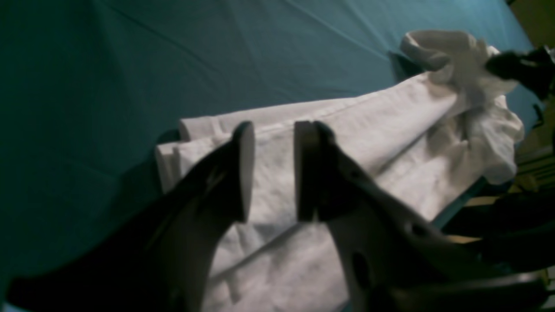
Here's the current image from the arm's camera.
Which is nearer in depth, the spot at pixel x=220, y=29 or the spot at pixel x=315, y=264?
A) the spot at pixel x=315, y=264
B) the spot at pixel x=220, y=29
A
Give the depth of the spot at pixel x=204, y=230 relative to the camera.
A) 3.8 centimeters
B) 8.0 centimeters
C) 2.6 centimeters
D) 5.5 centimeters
B
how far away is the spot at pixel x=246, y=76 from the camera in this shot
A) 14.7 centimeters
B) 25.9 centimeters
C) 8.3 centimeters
B
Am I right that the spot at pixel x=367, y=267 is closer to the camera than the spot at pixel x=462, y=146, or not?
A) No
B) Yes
B
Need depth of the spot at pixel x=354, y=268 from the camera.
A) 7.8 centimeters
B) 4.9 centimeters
A
